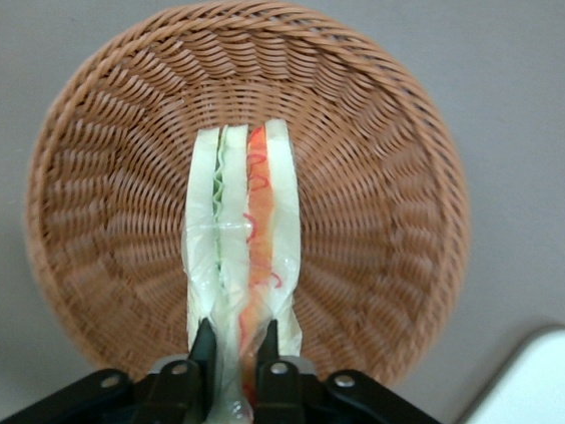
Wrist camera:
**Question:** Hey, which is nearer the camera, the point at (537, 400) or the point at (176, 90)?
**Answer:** the point at (176, 90)

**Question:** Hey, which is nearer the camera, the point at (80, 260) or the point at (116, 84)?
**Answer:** the point at (116, 84)

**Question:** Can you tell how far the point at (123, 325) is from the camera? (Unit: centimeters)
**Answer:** roughly 29.9 cm

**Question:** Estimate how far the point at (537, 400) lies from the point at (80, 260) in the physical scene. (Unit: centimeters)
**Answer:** roughly 38.4 cm

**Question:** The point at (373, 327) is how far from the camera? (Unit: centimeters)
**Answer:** roughly 28.9 cm

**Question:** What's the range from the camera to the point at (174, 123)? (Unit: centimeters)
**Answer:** roughly 28.1 cm

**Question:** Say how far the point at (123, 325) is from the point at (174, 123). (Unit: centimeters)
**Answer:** roughly 16.1 cm

